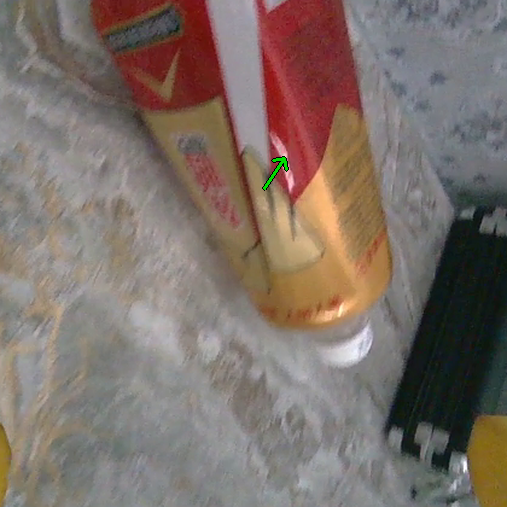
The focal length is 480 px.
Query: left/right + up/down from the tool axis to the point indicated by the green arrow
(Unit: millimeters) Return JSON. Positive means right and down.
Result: {"right_mm": 15, "down_mm": -39}
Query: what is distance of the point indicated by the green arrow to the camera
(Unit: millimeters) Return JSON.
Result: {"value_mm": 144}
